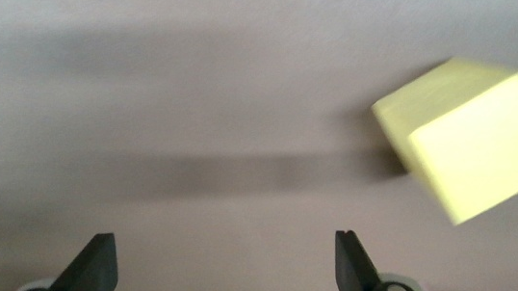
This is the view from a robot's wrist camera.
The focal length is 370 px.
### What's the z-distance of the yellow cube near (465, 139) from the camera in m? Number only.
0.185

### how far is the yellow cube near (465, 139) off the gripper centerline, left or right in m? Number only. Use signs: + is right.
+0.118

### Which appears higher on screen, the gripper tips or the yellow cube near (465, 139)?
the yellow cube near (465, 139)

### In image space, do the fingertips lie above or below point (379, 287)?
above

